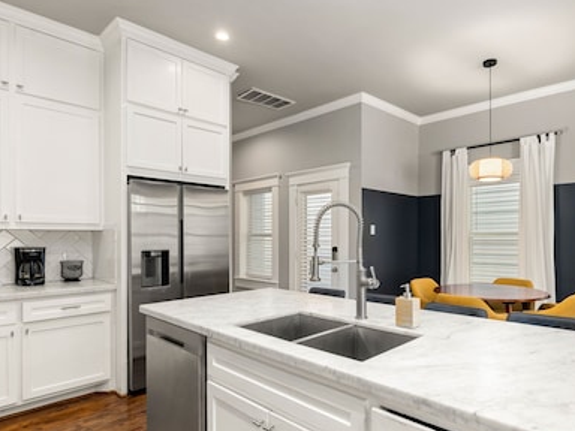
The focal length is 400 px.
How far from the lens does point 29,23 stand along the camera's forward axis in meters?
3.41

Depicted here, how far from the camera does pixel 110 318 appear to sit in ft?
11.2

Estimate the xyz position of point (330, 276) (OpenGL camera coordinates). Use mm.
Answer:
(562, -776, -4993)

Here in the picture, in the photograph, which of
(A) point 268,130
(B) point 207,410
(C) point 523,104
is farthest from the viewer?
(A) point 268,130

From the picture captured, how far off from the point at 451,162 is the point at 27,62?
444 centimetres

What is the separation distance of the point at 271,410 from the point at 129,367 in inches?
90.8

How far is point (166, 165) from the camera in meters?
3.67

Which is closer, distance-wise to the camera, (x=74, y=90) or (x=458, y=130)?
(x=74, y=90)

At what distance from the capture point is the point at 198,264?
373 centimetres

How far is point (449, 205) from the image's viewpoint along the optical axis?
16.4 ft

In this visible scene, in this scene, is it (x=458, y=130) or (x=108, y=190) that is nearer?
(x=108, y=190)

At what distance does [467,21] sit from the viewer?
3182 mm

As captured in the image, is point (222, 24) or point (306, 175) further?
point (306, 175)

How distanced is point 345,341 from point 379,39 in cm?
283

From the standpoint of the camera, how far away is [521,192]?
4.38 metres

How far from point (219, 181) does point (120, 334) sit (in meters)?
1.61

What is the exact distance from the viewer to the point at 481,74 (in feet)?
13.4

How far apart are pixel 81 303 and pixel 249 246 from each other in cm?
321

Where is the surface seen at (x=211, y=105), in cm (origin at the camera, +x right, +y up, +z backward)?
(-69, 104, -401)

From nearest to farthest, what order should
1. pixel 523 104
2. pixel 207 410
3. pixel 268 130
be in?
1. pixel 207 410
2. pixel 523 104
3. pixel 268 130

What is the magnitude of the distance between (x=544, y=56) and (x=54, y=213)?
4510 mm

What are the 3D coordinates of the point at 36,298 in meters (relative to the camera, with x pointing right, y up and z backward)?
(-1.77, -0.61, -3.07)

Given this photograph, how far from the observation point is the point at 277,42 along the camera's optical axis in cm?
372
